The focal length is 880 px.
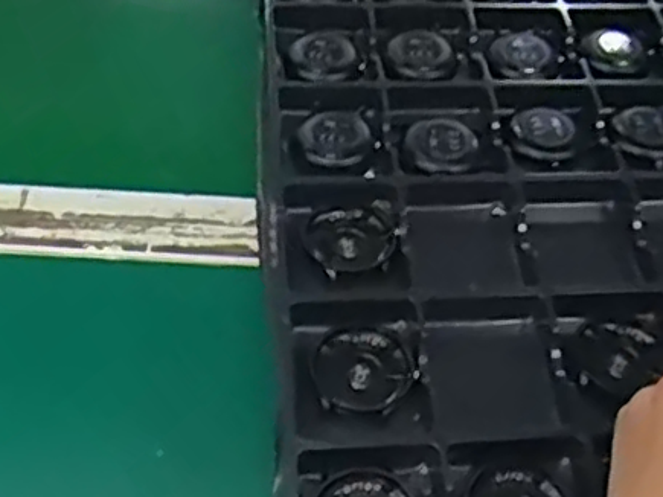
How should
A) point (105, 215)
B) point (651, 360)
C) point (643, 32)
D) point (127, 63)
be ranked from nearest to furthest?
point (651, 360), point (105, 215), point (643, 32), point (127, 63)

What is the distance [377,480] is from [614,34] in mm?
325

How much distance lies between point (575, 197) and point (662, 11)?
0.574 ft

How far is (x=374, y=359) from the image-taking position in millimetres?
393

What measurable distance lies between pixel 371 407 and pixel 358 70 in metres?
0.222

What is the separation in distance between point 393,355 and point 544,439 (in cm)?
7.4

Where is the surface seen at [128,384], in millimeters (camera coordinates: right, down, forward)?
(-185, 125, 813)

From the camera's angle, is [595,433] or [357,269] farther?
[357,269]

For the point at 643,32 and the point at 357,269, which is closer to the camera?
the point at 357,269

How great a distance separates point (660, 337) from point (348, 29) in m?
0.265

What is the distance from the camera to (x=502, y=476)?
0.359 meters

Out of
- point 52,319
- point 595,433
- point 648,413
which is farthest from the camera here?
point 52,319

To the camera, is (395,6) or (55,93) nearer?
(395,6)

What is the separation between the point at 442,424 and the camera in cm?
36.2

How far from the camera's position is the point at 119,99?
3.332ft

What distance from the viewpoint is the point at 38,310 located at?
81.1 centimetres

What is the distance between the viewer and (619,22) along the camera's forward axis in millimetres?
558

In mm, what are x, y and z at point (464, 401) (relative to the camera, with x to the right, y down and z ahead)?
(56, 64, 367)

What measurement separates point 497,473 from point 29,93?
834mm

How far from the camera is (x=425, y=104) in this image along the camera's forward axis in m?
0.504

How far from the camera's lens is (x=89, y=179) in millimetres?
1091

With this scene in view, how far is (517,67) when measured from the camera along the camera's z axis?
52.4cm

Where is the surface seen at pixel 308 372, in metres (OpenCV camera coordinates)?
(-0.010, 0.053, 0.374)
